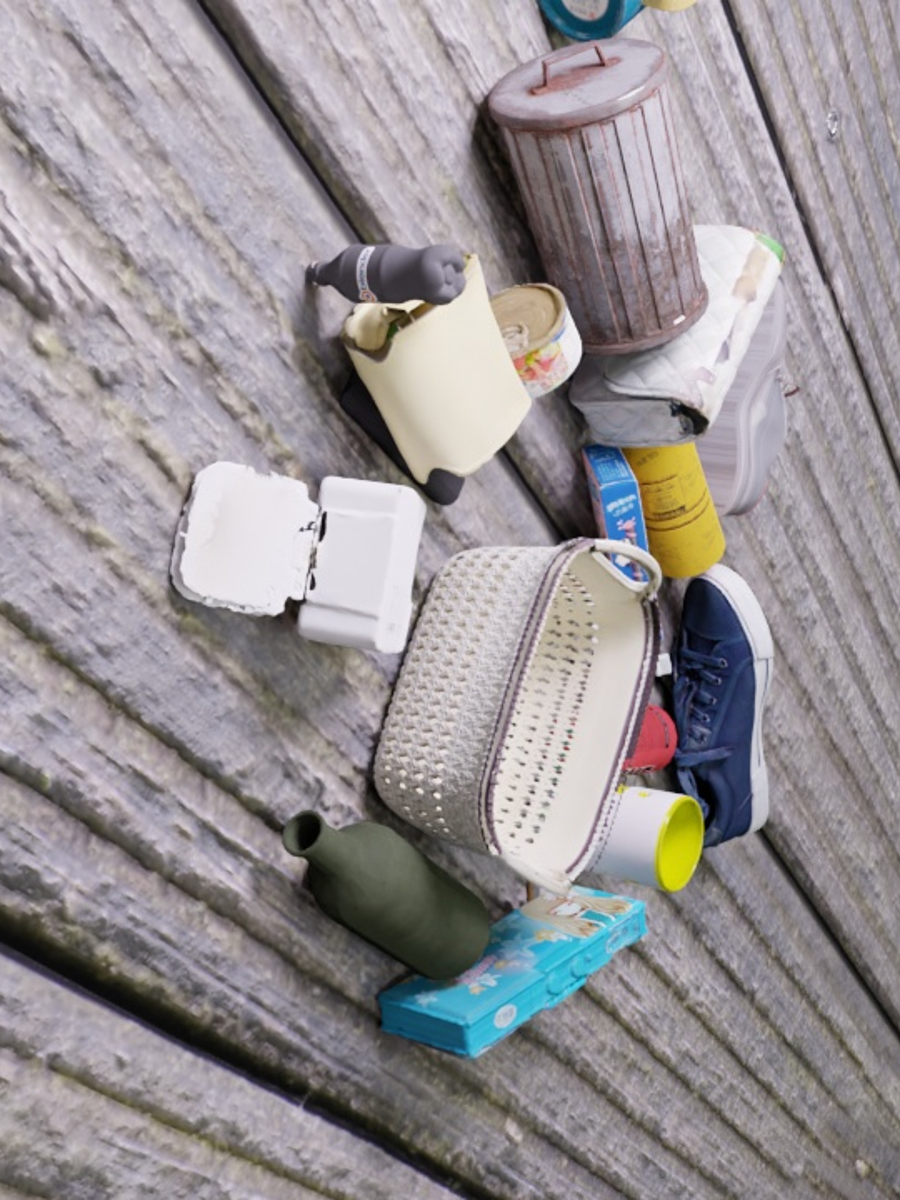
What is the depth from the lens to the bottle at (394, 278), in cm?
94.1
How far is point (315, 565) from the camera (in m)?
0.896
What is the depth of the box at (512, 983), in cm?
118.1
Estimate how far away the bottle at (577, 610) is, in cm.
127.6
